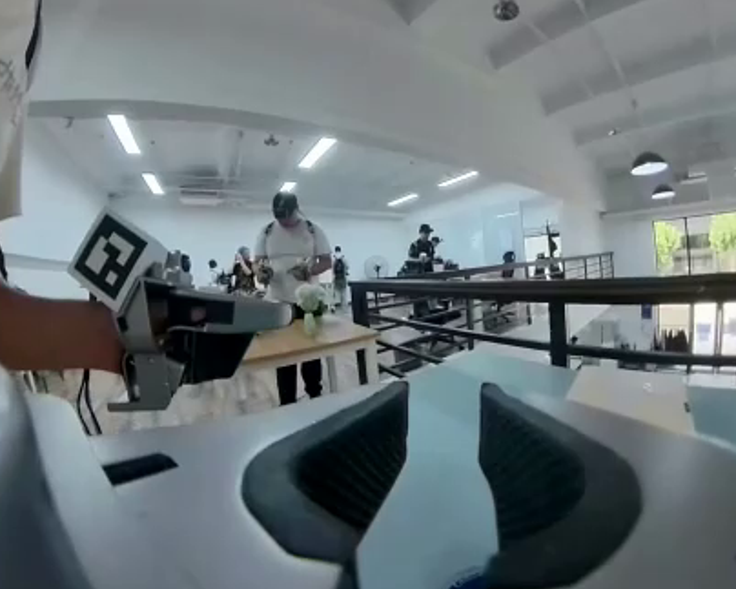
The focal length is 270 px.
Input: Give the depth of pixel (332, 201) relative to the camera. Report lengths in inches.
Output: Roughly 227.1 in.
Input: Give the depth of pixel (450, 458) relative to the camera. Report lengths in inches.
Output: Roughly 17.5 in.
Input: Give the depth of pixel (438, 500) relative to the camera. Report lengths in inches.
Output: Roughly 14.1 in.
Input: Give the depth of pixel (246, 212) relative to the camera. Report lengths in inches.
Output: Roughly 239.7 in.
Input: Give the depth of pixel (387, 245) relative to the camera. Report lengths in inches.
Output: Roughly 231.7 in.
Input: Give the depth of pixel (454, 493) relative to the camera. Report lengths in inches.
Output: Roughly 14.3 in.
